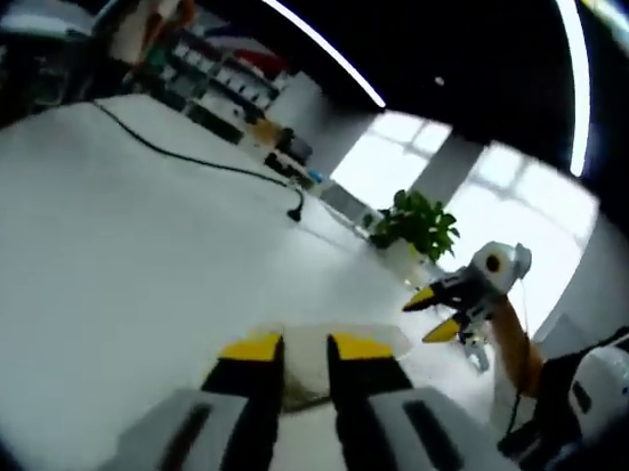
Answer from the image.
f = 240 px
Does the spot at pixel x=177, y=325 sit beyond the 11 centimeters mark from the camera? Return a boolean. true
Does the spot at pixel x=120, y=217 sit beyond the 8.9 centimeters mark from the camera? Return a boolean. true
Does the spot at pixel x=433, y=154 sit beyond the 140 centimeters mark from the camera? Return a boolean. true
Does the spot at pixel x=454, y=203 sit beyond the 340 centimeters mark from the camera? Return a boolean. false
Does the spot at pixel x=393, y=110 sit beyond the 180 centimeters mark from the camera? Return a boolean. true
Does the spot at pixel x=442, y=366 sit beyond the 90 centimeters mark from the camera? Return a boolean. false
